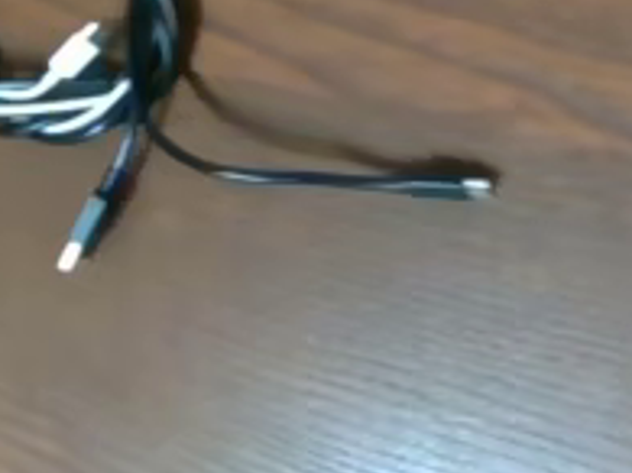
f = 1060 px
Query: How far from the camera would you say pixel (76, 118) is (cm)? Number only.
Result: 38.2
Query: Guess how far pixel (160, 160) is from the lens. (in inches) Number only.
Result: 15.0
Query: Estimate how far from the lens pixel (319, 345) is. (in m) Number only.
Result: 0.353
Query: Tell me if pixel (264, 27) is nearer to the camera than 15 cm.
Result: No
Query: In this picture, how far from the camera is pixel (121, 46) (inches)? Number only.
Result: 15.3
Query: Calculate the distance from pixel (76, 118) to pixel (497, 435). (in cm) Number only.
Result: 18.6
